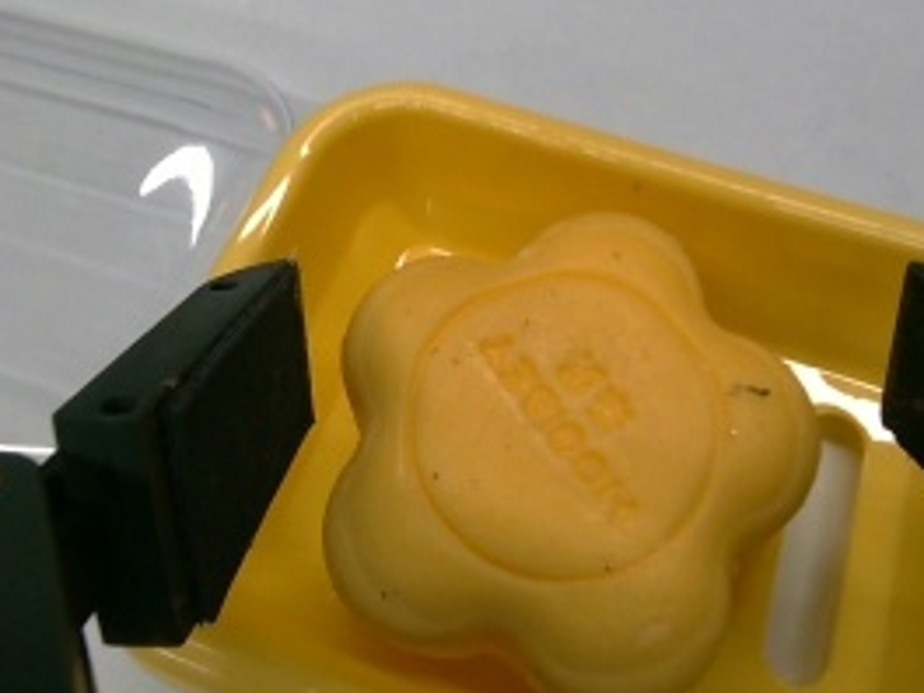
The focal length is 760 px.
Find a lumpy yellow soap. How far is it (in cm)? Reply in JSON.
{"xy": [589, 446], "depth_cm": 8.9}
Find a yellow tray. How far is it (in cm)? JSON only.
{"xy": [421, 169], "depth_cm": 13.3}
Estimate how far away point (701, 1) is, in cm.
17.9
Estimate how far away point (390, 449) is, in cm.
9.0
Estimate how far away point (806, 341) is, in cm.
13.0
